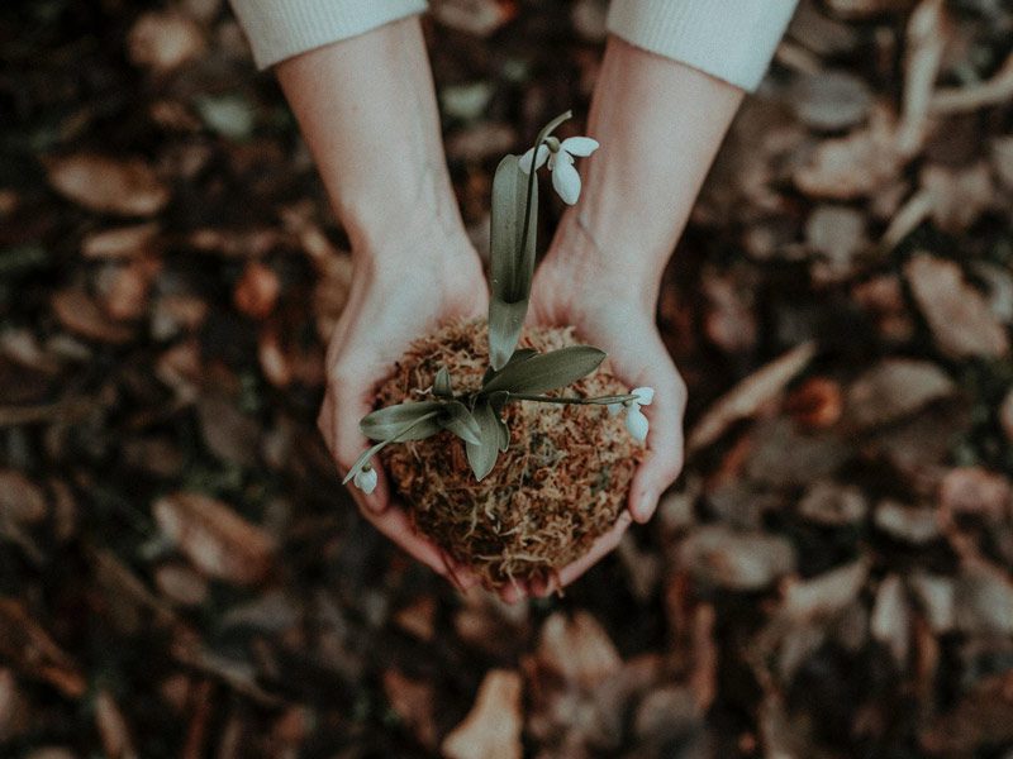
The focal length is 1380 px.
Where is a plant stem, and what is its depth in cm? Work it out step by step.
Position in the image: (533, 170)
Opposite edges: (521, 248), (560, 114)
Span in the image = sqrt((560 - 521)^2 + (248 - 114)^2) = 140 px
Real span ≈ 4.6 cm
Depth = focal length * real span / span in the image = 1380 * 4.6 / 140 = 45.3 cm
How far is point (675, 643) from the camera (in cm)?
69.2
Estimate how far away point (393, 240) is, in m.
0.621
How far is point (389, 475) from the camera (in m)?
0.575
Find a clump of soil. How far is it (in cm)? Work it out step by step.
Position in the image: (524, 478)
Opposite edges: (400, 362), (593, 539)
Span in the image = sqrt((593 - 400)^2 + (539 - 362)^2) = 262 px
Real span ≈ 10.3 cm
Depth = focal length * real span / span in the image = 1380 * 10.3 / 262 = 54.3 cm
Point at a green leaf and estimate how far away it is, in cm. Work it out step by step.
Position in the image: (509, 257)
Opposite edges: (502, 366), (514, 156)
Span in the image = sqrt((514 - 502)^2 + (366 - 156)^2) = 210 px
Real span ≈ 7.5 cm
Depth = focal length * real span / span in the image = 1380 * 7.5 / 210 = 49.3 cm
